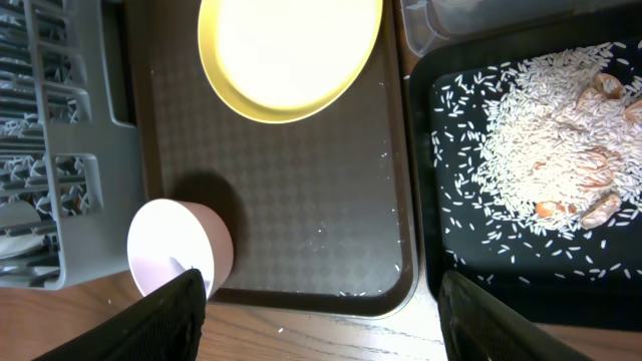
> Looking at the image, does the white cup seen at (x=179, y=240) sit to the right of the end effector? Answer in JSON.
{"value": false}
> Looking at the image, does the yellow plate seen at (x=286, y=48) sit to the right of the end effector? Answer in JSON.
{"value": false}
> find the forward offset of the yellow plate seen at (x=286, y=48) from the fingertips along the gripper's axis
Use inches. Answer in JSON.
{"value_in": 10.0}
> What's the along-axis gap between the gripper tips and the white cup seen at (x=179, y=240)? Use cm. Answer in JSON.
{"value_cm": 23.3}
